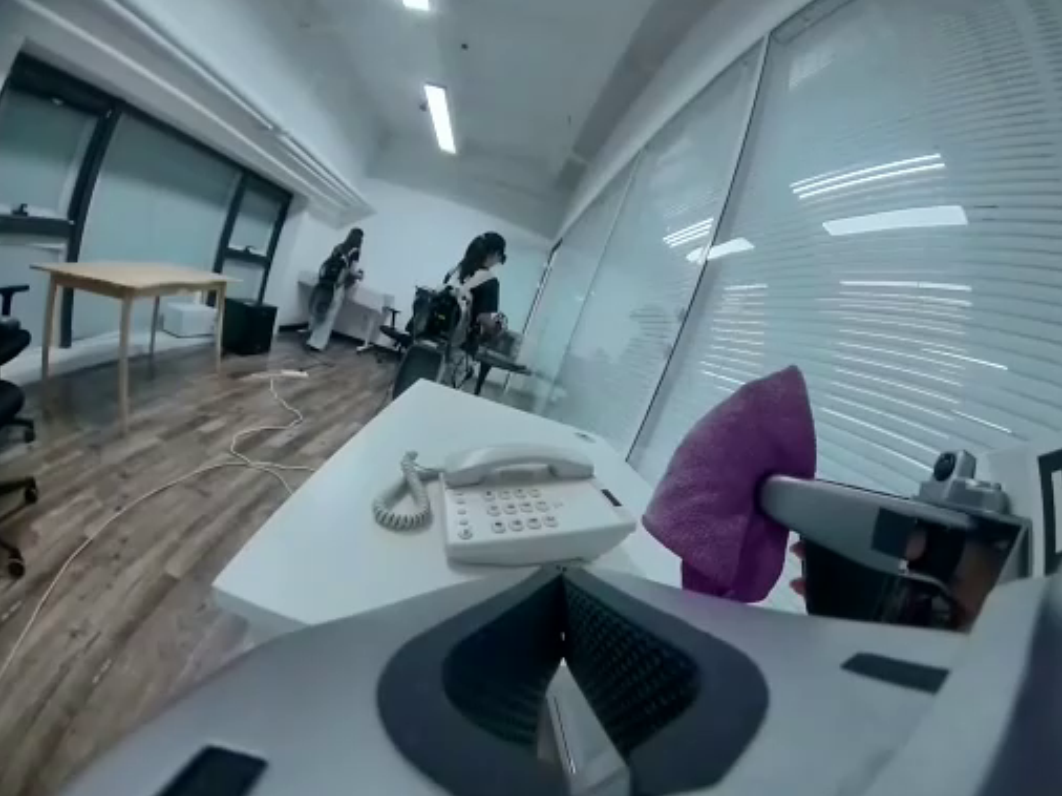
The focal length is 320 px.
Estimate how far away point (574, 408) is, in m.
1.477
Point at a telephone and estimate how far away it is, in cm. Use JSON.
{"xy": [523, 505], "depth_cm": 35.3}
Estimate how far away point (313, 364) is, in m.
2.842
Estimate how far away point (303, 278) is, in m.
3.307
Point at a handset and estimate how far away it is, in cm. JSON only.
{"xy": [466, 467], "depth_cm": 37.1}
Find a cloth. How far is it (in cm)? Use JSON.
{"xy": [704, 515], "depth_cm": 15.4}
